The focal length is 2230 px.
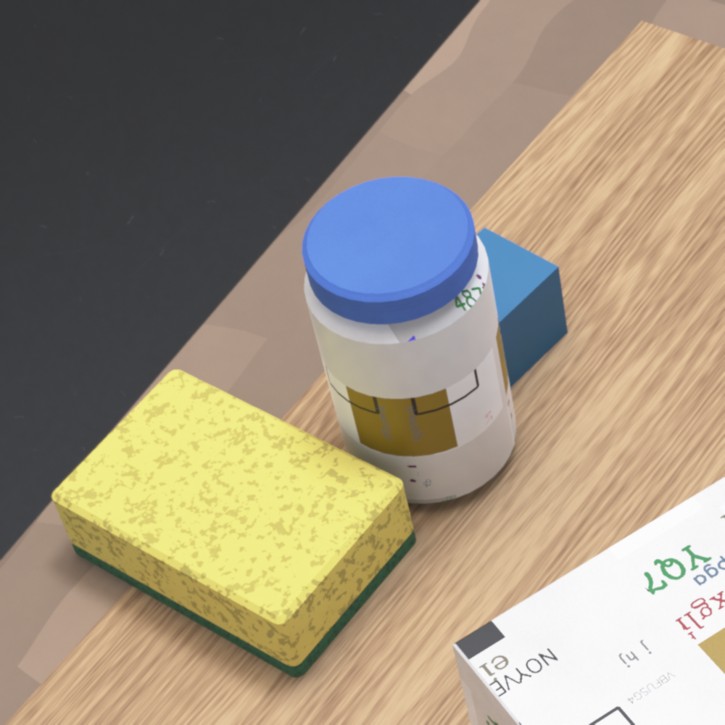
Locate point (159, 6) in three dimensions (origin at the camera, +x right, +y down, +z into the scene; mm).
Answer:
(-214, -375, 2355)

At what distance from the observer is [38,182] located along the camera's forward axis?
7.223 feet

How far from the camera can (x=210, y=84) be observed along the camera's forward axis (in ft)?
7.408

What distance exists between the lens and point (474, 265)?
75.4cm

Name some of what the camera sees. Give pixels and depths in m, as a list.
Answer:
- jar (410, 336): 0.748 m

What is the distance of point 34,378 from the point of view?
6.644 feet

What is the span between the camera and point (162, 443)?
81.3cm

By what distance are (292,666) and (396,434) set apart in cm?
8.9

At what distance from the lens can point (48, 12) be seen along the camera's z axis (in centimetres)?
238.0

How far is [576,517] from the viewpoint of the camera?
80.5 cm

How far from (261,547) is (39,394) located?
126.4 cm

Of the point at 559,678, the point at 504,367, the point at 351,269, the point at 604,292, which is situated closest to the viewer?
the point at 559,678

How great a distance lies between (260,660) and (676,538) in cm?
15.8

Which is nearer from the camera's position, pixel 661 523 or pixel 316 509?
pixel 661 523

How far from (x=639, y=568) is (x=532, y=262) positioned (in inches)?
6.33

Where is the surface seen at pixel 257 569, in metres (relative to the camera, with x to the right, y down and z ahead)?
(-0.036, 0.071, 0.768)

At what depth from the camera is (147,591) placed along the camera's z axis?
0.809 metres

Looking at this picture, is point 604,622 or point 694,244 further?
point 694,244
